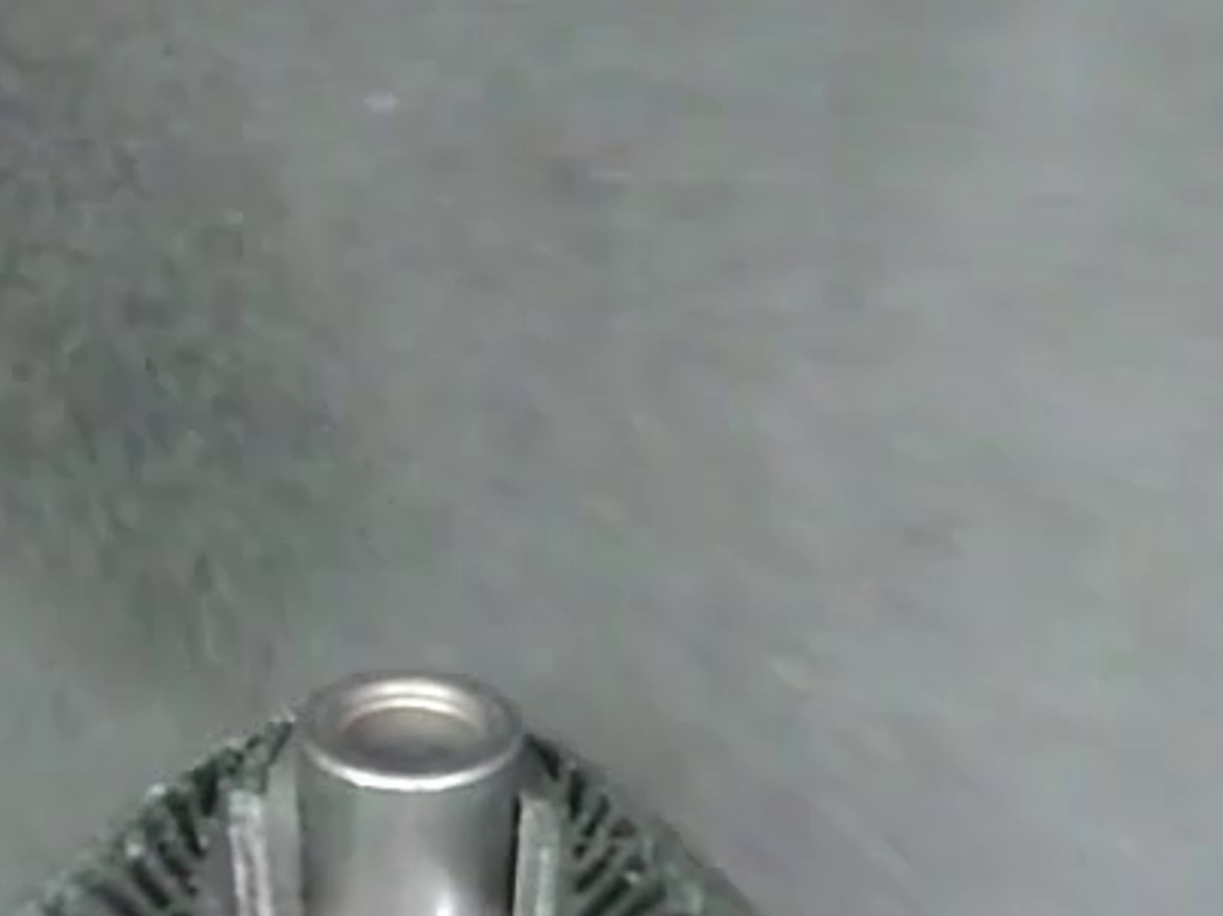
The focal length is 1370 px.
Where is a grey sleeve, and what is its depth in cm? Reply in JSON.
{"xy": [402, 911], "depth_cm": 11.5}
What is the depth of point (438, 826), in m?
0.112
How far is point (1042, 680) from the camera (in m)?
0.146
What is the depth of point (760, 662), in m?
0.146
